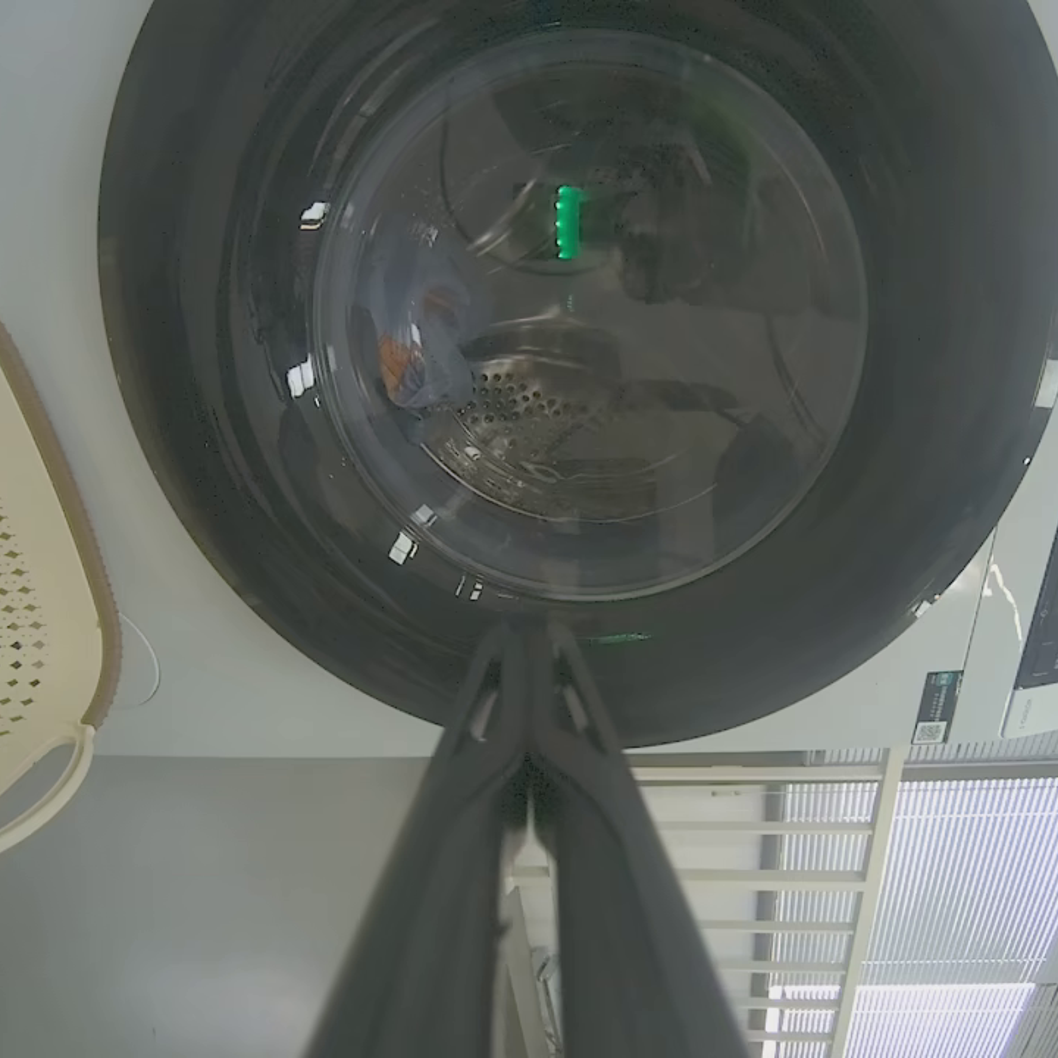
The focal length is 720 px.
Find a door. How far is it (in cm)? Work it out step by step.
Position in the image: (930, 366)
Opposite edges: (124, 373), (1039, 373)
Size in the image = 1039 - 124 = 915 px
Real size ≈ 46.3 cm
Depth = focal length · real size / size in the image = 720 · 46.3 / 915 = 36.4 cm
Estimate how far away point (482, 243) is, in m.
0.37
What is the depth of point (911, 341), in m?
0.36
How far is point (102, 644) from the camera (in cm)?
47.3
